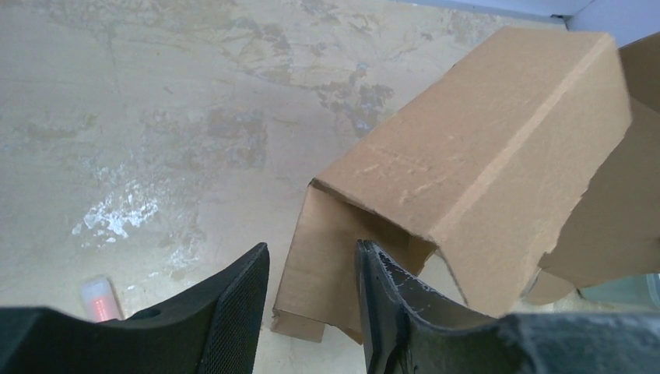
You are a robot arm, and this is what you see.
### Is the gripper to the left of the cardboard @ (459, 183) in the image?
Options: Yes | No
Yes

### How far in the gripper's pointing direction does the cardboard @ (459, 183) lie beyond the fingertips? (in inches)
0.4 inches.

